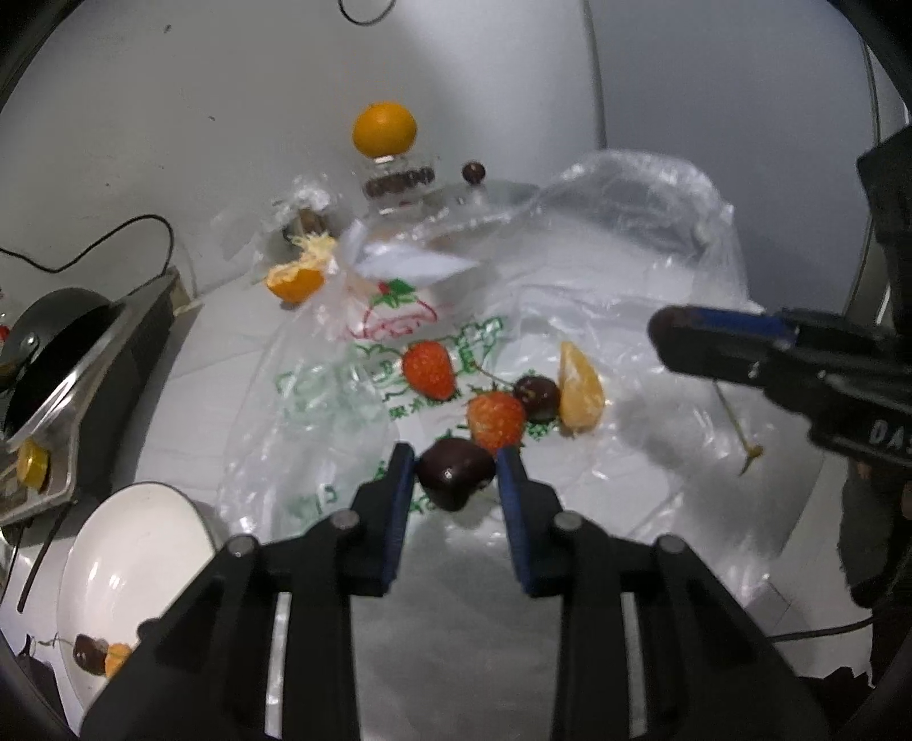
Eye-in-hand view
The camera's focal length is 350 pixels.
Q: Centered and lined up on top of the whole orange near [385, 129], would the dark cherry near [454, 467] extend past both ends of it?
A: No.
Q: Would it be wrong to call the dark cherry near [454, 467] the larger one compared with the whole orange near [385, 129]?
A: Yes.
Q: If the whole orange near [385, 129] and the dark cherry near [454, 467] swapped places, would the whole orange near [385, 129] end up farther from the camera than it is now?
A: No.
